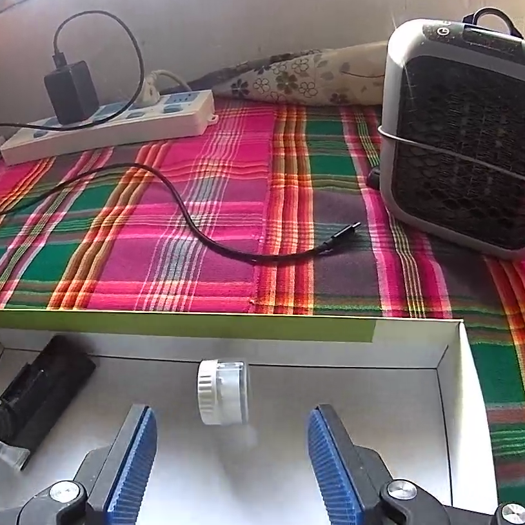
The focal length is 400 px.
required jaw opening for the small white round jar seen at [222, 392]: 0.019 m
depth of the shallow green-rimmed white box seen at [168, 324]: 0.169 m
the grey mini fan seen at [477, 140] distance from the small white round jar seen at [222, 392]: 0.180 m
